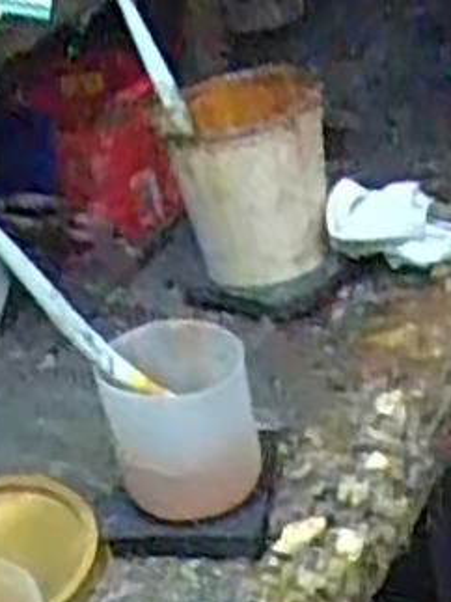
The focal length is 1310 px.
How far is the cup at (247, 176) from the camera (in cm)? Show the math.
Edges: (246, 69), (246, 289)
True size ≈ 12.5 cm
Size in the image = 289 − 69 = 220 px
Depth = focal length × true size ÷ size in the image = 1310 × 12.5 ÷ 220 = 74.4 cm
